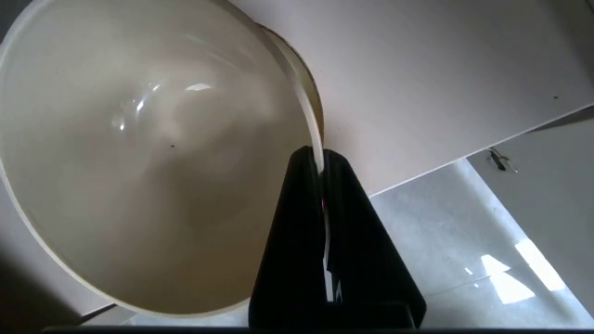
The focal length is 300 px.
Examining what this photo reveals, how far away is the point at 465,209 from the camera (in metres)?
0.556

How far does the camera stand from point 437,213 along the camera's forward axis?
1.874 feet

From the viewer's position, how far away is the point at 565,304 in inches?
20.14

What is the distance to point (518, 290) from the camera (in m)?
0.533

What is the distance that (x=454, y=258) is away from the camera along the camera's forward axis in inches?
22.12

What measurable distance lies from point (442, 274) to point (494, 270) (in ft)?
0.287

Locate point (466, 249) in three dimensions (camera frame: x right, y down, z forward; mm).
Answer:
(314, 152, 555)

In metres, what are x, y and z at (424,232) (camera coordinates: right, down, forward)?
(0.246, 0.126, 0.577)

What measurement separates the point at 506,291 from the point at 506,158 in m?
0.353

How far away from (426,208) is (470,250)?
106 mm

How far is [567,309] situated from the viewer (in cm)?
51.1

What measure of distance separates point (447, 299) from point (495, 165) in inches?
13.06

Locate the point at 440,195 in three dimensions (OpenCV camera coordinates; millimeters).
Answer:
(272, 54, 570)

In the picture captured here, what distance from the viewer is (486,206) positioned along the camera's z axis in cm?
54.6

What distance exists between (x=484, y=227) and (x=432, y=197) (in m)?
0.102

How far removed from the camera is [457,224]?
560 mm

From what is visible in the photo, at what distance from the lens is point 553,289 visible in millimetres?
515

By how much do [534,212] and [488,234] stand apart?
22.7 centimetres
